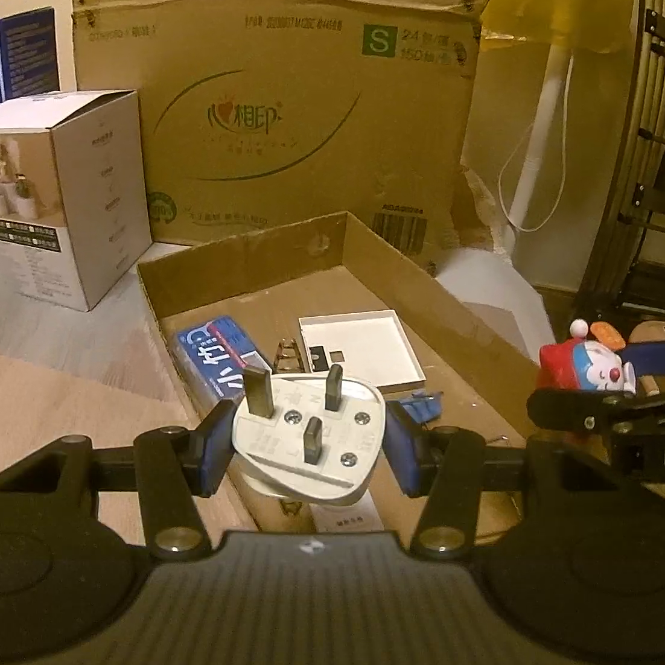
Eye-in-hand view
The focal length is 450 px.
Q1. If depth keying removed only the more distant of the white three-pin plug and the blue packet near (212, 353), would the blue packet near (212, 353) stay in the picture?
A1. no

Q2. Would the blue packet near (212, 353) survive a crop that discards the left half of the image?
A2. no

Q3. Splitting the image down the middle, would the left piece hold less or more of the white product box near (70, 202) than the right piece?
A3. more

